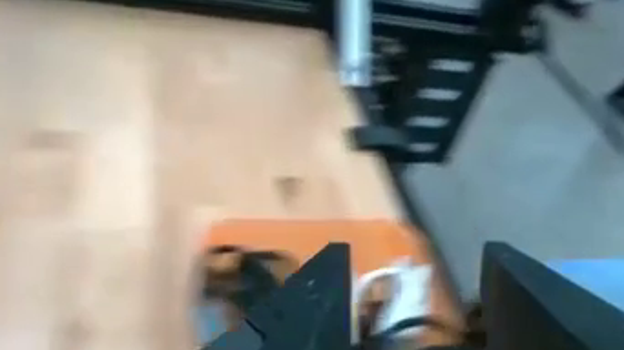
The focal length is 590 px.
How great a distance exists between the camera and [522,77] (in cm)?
252.1

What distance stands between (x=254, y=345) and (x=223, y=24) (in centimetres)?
56.9

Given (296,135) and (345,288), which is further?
(296,135)

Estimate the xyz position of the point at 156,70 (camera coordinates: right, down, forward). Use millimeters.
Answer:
(-133, -90, 519)

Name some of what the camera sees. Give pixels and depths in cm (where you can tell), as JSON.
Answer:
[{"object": "tray", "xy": [287, 241], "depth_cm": 31.9}, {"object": "white cable", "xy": [398, 298]}]

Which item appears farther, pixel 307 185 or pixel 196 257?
pixel 307 185

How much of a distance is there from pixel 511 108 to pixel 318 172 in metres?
2.026

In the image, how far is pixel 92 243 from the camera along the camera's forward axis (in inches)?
14.56

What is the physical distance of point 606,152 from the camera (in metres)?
2.218

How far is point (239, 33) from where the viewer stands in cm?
59.9

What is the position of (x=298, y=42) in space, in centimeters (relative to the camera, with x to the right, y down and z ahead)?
(-1.3, -13.7, 61.4)

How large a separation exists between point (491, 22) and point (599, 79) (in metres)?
2.320

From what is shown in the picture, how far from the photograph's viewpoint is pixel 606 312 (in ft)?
0.235

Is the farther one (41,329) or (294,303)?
(41,329)

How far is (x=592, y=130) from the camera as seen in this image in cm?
231.5

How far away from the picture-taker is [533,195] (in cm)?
190.7

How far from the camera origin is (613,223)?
1.893m

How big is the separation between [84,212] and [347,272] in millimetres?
326
